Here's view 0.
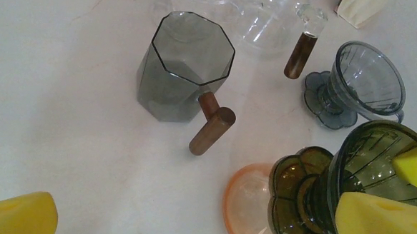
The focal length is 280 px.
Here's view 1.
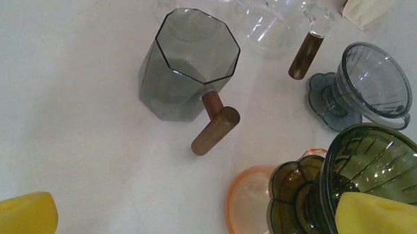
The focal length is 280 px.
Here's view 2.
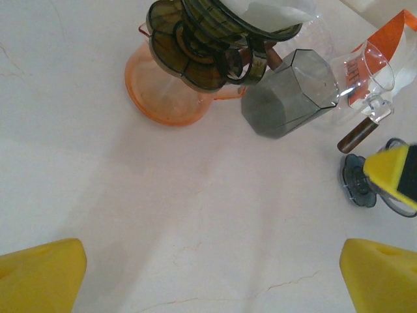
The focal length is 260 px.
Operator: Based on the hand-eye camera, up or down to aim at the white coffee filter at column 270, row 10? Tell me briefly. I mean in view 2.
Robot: That's a move up.
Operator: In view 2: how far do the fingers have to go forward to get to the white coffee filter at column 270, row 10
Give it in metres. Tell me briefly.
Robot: Around 0.102m to go.
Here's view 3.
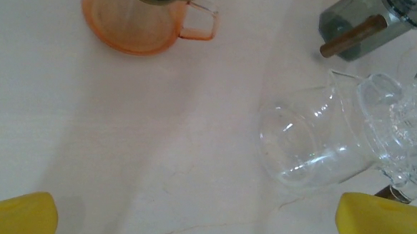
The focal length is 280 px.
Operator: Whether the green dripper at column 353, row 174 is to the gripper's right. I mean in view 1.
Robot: yes
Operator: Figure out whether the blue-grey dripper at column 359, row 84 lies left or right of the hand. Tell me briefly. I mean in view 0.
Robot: It's right for the blue-grey dripper at column 359, row 84.
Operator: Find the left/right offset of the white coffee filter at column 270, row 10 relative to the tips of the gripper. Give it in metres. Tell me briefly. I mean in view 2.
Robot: 0.034m to the right, approximately.
